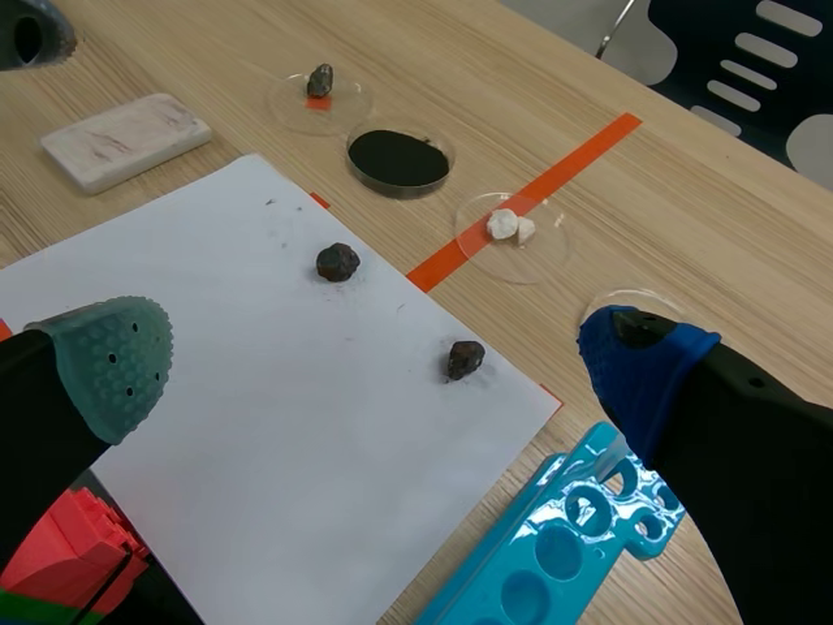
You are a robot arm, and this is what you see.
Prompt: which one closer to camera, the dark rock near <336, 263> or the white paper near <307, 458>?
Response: The white paper.

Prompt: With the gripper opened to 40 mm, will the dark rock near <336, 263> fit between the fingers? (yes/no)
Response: Yes.

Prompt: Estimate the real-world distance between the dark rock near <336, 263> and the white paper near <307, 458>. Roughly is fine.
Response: 0.13 m.

